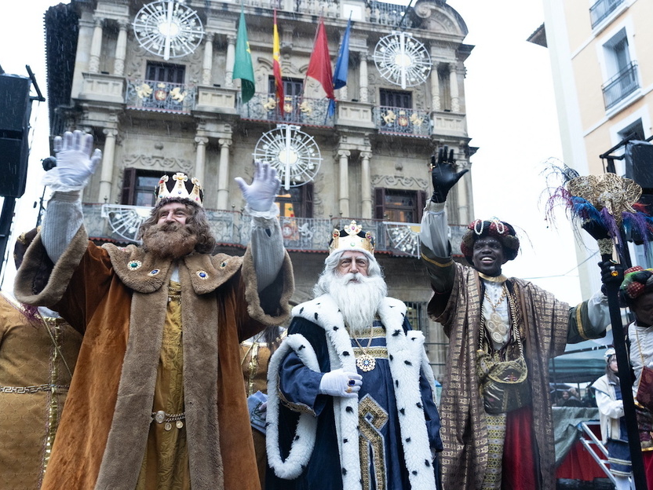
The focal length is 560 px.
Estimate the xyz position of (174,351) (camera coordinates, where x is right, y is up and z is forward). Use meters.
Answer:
(-0.75, -0.53, 2.79)

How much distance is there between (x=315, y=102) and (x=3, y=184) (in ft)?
40.3

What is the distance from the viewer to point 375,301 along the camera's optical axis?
347cm

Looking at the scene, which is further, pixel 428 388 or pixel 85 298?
pixel 428 388

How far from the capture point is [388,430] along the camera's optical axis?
3.11 m

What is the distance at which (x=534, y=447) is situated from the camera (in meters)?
3.40

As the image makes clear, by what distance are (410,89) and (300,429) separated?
1565 centimetres

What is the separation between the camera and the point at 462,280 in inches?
150

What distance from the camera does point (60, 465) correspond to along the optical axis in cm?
249

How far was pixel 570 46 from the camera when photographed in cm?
1678

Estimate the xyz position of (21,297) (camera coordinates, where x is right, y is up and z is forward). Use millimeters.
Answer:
(-1397, -239, 2589)

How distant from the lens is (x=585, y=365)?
1019 cm

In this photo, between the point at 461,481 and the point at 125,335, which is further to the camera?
the point at 461,481

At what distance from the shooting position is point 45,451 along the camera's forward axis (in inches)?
125

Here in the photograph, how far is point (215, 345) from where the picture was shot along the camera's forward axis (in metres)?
2.78

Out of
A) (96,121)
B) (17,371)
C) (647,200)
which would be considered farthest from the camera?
(96,121)

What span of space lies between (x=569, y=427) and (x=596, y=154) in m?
10.5

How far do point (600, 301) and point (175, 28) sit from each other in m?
14.6

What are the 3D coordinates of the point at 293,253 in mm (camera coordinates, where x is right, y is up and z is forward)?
(-862, -214, 14456)

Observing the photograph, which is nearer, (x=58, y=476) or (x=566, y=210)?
(x=58, y=476)

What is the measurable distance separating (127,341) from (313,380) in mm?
1008

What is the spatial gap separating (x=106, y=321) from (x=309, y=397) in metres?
1.12

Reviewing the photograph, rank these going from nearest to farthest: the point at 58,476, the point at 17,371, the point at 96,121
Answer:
the point at 58,476, the point at 17,371, the point at 96,121
